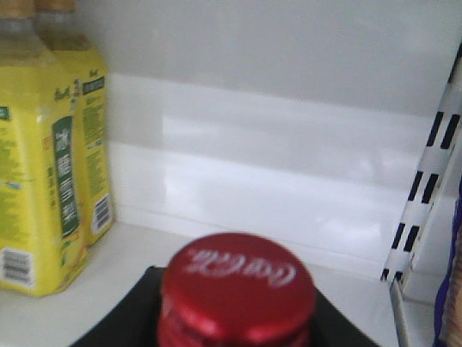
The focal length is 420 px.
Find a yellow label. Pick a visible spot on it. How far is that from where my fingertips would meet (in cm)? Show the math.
Where the fingertips would meet: at (226, 298), depth ≈ 12.0 cm
Yellow label: at (16, 107), depth ≈ 26.0 cm
Ahead = object depth − fingertip depth = 26.0 − 12.0 = 14.0 cm
Right of the fingertips ≈ -12.7 cm
Down from the fingertips ≈ -8.2 cm
Straight-line distance = √(ahead² + right² + down²) = √(14.0² + (-12.7)² + (-8.2)²) = 20.6 cm
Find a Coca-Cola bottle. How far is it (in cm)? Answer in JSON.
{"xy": [238, 294], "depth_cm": 7.8}
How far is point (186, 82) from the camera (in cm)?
35.3
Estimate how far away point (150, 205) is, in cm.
41.6
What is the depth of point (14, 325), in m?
0.302
